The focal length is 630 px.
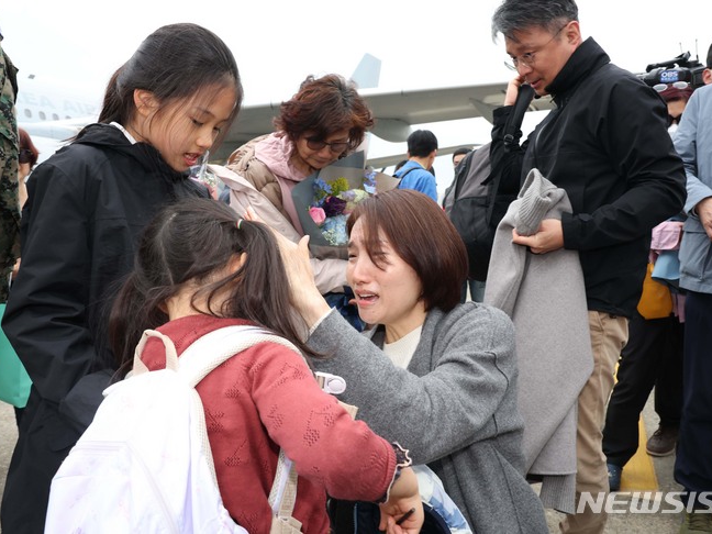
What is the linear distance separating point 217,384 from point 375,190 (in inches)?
69.0

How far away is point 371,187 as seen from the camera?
8.98 feet

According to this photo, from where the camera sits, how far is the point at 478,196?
2610 millimetres

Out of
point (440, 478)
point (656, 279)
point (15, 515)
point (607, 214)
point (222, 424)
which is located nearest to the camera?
point (222, 424)

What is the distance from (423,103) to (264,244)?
15.2m

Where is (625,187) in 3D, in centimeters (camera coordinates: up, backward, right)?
(28, -226, 96)

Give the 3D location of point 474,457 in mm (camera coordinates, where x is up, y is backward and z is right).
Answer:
(-498, -1647, 308)

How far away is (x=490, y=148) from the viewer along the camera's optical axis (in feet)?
8.73

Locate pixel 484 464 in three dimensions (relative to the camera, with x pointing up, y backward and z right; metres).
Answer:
(-0.51, -1.64, 0.33)

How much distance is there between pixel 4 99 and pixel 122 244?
2.40ft

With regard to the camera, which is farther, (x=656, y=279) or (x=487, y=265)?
(x=656, y=279)

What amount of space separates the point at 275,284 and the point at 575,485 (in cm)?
133

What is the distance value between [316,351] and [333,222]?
120cm

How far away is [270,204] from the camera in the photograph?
248 cm

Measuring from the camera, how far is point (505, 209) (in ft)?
8.34

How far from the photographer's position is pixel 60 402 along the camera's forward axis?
1321 millimetres

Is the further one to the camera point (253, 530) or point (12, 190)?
point (12, 190)

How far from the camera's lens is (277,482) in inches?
45.5

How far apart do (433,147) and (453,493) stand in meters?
5.51

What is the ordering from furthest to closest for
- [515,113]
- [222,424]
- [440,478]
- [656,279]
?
1. [656,279]
2. [515,113]
3. [440,478]
4. [222,424]

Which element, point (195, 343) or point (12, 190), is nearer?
point (195, 343)

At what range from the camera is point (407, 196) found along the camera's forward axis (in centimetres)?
180

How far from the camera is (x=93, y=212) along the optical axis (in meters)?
1.50
